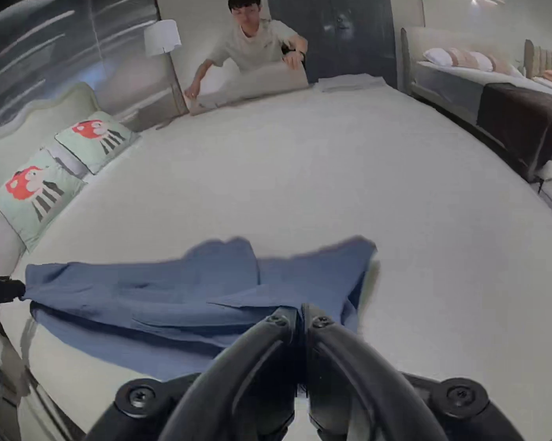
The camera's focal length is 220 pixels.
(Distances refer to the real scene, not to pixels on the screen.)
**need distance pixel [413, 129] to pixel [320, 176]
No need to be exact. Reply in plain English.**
The Euclidean distance from pixel [413, 129] to pixel [320, 176] measures 28 cm.

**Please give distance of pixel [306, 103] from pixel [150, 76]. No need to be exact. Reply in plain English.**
The straight-line distance between pixel [306, 103] and pixel [150, 76] is 226 cm.

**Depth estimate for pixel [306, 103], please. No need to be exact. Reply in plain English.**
In this image, the depth of pixel [306, 103] is roughly 75 cm.

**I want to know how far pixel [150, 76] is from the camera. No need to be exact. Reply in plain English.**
Relative to the camera, pixel [150, 76] sits at a depth of 193 cm.

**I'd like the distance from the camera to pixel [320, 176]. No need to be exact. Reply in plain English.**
As far as I can tell, pixel [320, 176] is 35 cm from the camera.

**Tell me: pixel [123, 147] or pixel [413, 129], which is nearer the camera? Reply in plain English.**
For pixel [123, 147] versus pixel [413, 129], closer to the camera is pixel [413, 129].

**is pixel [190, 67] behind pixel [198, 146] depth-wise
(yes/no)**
yes

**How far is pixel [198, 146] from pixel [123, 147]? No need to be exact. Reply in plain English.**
A straight line from pixel [198, 146] to pixel [123, 147] would be 79 cm long.

